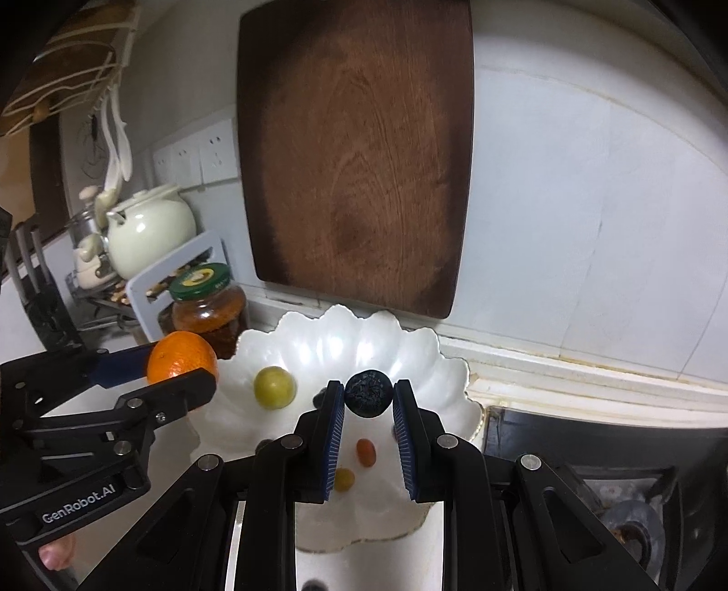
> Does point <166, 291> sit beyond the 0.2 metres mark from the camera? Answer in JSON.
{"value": true}
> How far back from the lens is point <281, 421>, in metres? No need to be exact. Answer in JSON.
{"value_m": 0.29}
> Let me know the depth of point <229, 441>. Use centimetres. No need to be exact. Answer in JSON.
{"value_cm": 24}
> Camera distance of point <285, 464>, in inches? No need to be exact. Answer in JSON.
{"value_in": 3}
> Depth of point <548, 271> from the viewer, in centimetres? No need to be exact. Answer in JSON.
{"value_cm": 26}
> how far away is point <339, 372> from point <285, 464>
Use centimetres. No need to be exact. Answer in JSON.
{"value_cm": 28}
